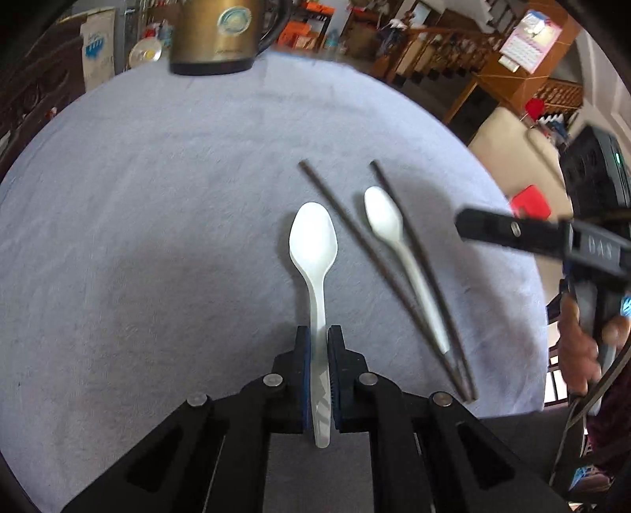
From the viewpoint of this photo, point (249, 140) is 20.0 centimetres away.
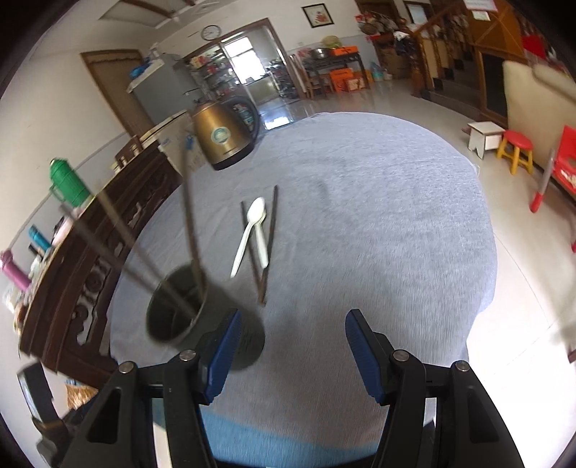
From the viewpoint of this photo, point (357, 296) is 21.7 centimetres away.
